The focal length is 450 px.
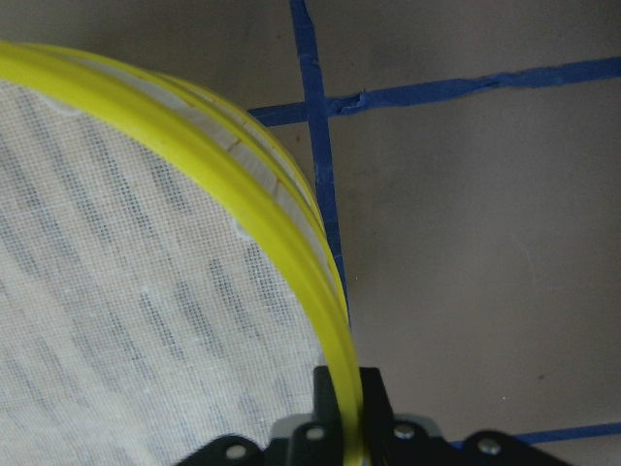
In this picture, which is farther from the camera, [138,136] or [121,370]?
[121,370]

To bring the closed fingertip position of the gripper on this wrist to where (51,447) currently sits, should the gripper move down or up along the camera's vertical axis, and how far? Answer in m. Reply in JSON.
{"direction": "down", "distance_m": 0.029}

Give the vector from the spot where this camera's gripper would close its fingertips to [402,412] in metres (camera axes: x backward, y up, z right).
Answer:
(-0.142, -0.063, 0.047)

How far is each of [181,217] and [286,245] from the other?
5.2cm

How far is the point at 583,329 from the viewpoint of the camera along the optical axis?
0.281 metres

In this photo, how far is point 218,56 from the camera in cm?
22.2

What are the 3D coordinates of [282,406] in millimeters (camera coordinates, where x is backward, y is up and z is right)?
(-167, -66, -13)

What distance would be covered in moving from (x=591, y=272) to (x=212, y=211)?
0.769ft

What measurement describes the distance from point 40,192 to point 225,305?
0.070m

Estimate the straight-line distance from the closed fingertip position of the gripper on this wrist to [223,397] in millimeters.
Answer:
48

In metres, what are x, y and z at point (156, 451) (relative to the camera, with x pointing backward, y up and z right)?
(-0.184, -0.091, -0.066)

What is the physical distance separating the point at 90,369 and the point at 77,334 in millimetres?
16

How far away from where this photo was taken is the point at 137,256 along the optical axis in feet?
0.501

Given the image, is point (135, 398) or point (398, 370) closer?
point (135, 398)

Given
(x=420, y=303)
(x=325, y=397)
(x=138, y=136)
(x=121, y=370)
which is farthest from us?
(x=420, y=303)

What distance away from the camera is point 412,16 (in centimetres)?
21.7

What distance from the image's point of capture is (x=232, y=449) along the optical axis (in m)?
0.104

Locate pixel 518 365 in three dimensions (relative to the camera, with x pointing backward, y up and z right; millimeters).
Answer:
(-290, -88, 131)

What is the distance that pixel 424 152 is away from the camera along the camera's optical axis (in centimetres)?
24.0

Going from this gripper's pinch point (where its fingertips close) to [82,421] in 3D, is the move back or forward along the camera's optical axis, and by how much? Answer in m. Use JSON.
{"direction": "forward", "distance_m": 0.019}

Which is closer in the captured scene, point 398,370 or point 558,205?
point 558,205

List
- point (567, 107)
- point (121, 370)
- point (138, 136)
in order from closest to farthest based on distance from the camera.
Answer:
point (138, 136) < point (121, 370) < point (567, 107)

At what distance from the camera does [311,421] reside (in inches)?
4.66

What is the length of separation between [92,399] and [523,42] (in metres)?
0.252

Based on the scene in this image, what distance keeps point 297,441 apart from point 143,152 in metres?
0.093

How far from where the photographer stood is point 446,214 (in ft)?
0.829

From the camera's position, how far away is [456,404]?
300 millimetres
